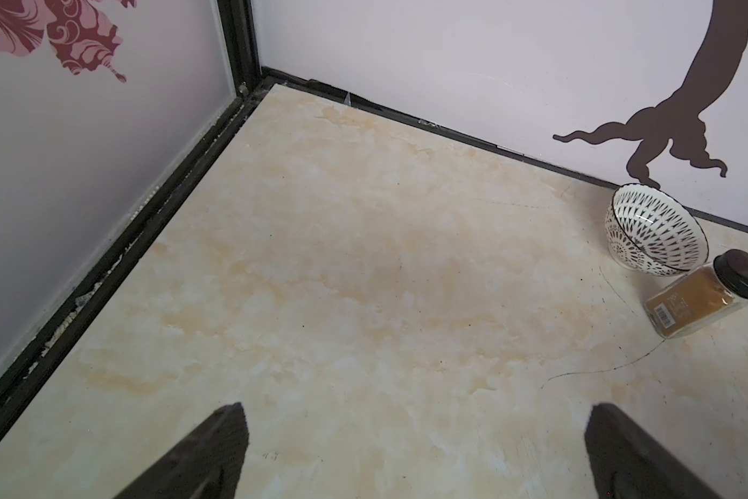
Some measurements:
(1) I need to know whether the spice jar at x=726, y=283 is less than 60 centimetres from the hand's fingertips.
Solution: yep
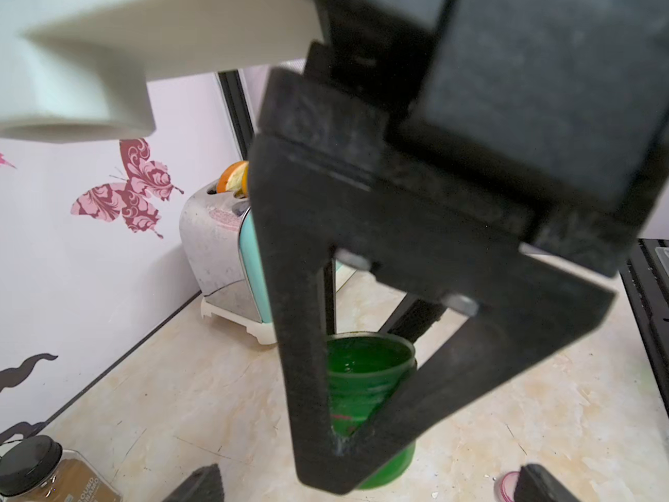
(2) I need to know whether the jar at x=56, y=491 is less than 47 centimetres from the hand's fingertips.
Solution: yep
